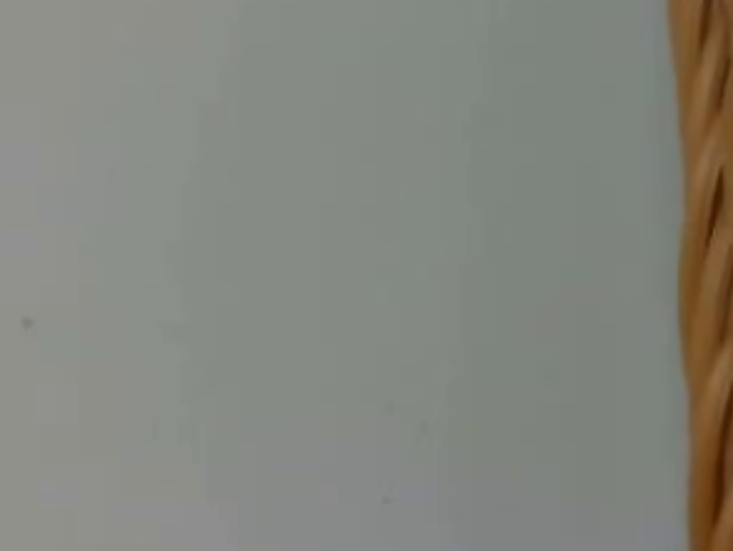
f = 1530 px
Q1. Compute the depth of the point at <569, 73> in camera coordinates.
1) 275mm
2) 493mm
A1. 1)

Q2. Compute the depth of the point at <226, 284> in camera coordinates.
1) 122mm
2) 242mm
A2. 2)

Q3. Compute the depth of the point at <251, 191> in camera coordinates.
1) 570mm
2) 374mm
3) 246mm
4) 868mm
A3. 3)

